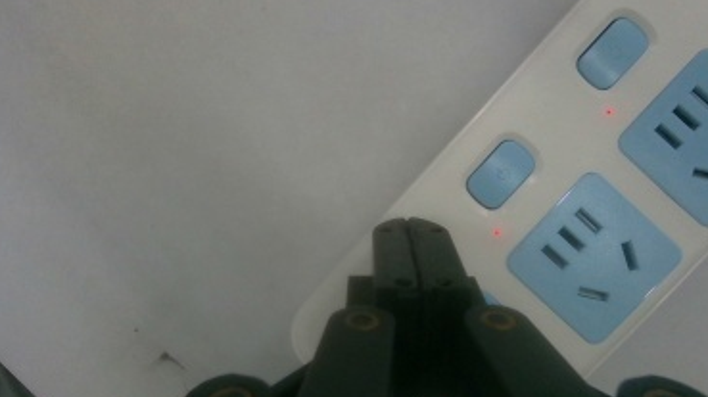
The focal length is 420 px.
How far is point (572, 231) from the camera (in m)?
0.109
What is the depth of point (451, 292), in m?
0.075
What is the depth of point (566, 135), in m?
0.108
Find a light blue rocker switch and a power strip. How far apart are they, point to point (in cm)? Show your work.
Light blue rocker switch: pixel (499, 173), depth ≈ 10.9 cm
Power strip: pixel (578, 186), depth ≈ 10.8 cm
Difference in the image plane ≈ 2.1 cm
Depth difference = 10.9 − 10.8 = 0.1 cm
Straight-line distance = √(difference in the image plane² + depth difference²) = √(2.1² + 0.1²) = 2.1 cm
